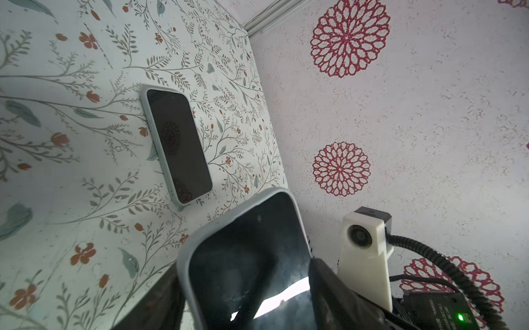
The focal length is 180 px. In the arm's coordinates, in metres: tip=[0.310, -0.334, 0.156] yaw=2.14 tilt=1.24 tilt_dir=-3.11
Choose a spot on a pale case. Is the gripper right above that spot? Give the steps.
Pale case: pixel (178, 145)
Going straight down, the gripper lands at: (247, 270)
Error right in the image: about 0.040 m (as if seen from straight overhead; perspective puts the point's pixel left of the landing spot)
Error up in the image: about 0.142 m
Image right, in the arm's axes = (cos(yaw), sin(yaw)) = (cos(2.14), sin(2.14)) = (-0.539, 0.842)
Image up, in the arm's axes = (-sin(yaw), cos(yaw)) = (-0.842, -0.539)
Move = error right * image right + error up * image up = 0.040 * (-0.539, 0.842) + 0.142 * (-0.842, -0.539) = (-0.141, -0.043) m
Goal = tip + move = (0.310, -0.334) + (-0.141, -0.043) = (0.169, -0.377) m
Distance to move = sqrt((-0.141)^2 + (-0.043)^2) = 0.147 m
Lined up (within 0.02 m)? 0.147 >= 0.02, so no
